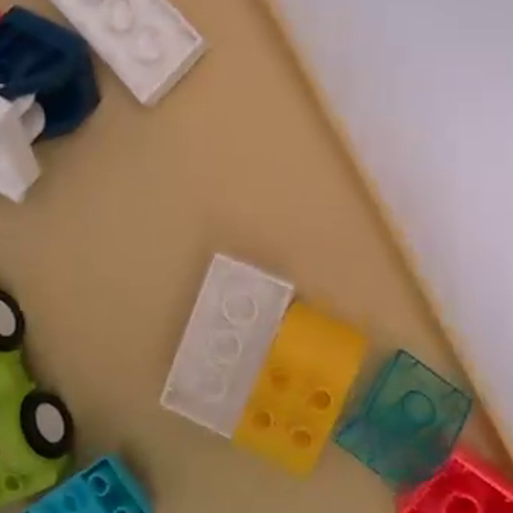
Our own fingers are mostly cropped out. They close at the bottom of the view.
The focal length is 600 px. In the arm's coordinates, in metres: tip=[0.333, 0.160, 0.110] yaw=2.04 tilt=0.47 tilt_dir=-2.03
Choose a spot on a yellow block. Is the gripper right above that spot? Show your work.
Yellow block: pixel (303, 385)
Where the gripper would land: (354, 362)
Offset right in the image ≈ -0.017 m
Offset up in the image ≈ -0.008 m
Image right, in the arm's axes = (cos(yaw), sin(yaw)) = (cos(2.04), sin(2.04)) = (-0.452, 0.892)
Image up, in the arm's axes = (-sin(yaw), cos(yaw)) = (-0.892, -0.452)
Move = offset right * image right + offset up * image up = -0.017 * (-0.452, 0.892) + (-0.008) * (-0.892, -0.452) = (0.015, -0.012) m
Target = tip + move = (0.333, 0.160) + (0.015, -0.012) = (0.348, 0.148) m
Distance to move = sqrt(0.015^2 + (-0.012)^2) = 0.019 m
Lined up (within 0.02 m)? 0.019 < 0.02, so yes
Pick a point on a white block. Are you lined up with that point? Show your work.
White block: pixel (227, 343)
Where the gripper would land: (354, 362)
Offset right in the image ≈ -0.047 m
Offset up in the image ≈ 0.004 m
Image right, in the arm's axes = (cos(yaw), sin(yaw)) = (cos(2.04), sin(2.04)) = (-0.452, 0.892)
Image up, in the arm's axes = (-sin(yaw), cos(yaw)) = (-0.892, -0.452)
Move = offset right * image right + offset up * image up = -0.047 * (-0.452, 0.892) + 0.004 * (-0.892, -0.452) = (0.018, -0.044) m
Target = tip + move = (0.333, 0.160) + (0.018, -0.044) = (0.351, 0.116) m
Distance to move = sqrt(0.018^2 + (-0.044)^2) = 0.048 m
Lined up (within 0.02 m)? 0.048 >= 0.02, so no
